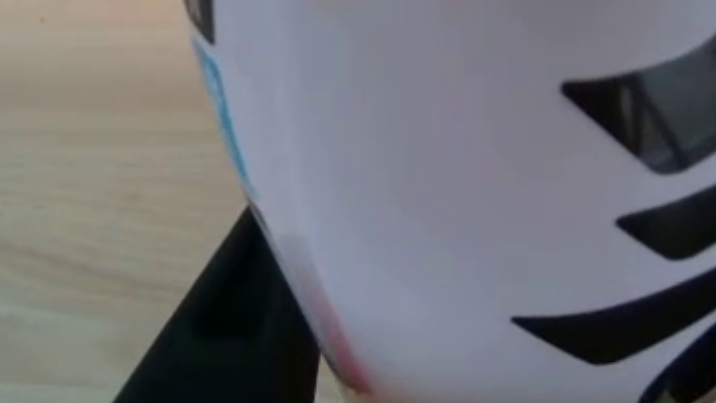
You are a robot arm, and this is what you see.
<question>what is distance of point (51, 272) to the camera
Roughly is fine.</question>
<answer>10 inches.</answer>
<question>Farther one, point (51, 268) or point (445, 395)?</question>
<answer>Point (51, 268).</answer>
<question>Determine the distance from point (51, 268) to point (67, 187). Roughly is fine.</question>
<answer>2 inches.</answer>
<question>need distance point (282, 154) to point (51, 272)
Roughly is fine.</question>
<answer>8 inches.</answer>
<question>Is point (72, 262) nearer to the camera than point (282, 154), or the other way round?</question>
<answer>Point (282, 154).</answer>
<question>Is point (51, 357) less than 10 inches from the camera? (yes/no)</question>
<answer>Yes.</answer>
